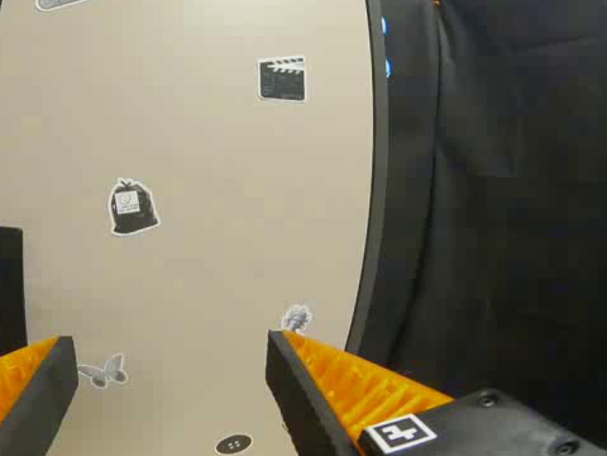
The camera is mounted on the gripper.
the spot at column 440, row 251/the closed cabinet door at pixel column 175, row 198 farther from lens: spot at column 440, row 251
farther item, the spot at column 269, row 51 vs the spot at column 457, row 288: spot at column 457, row 288
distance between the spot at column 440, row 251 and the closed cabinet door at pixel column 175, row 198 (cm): 91
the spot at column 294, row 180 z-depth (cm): 32
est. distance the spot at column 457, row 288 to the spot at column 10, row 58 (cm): 107
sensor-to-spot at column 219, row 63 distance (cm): 27
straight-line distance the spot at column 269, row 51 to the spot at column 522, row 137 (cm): 83
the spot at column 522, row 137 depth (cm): 88
